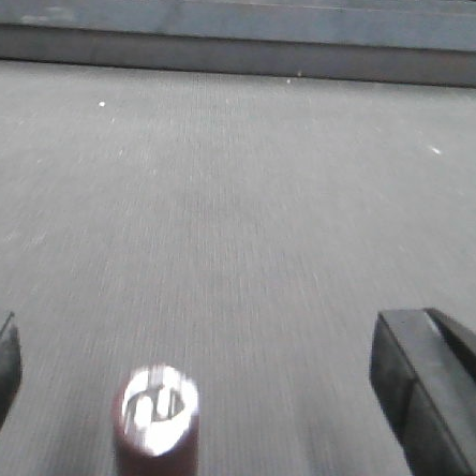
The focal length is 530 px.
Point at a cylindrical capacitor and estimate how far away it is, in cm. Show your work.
Location: (157, 403)
Endpoints: (113, 420), (198, 420)
Apparent span = 198 - 113 = 85 px
Real span ≈ 2.6 cm
Distance from the camera = focal length · real span / apparent span = 530 · 2.6 / 85 = 16.2 cm
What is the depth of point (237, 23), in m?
0.570
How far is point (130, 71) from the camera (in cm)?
59.4
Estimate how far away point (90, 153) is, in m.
0.422
